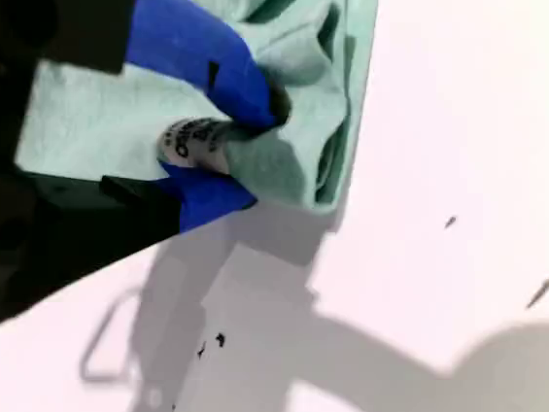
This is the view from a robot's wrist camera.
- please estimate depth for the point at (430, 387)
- 0.066 m.
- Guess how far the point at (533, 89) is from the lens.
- 0.063 m.
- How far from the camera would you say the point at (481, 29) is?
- 0.069 m.
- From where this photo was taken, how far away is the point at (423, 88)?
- 0.073 m.
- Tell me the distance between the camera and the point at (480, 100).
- 0.068 m.
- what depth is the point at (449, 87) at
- 0.071 m.
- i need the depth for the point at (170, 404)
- 0.101 m.
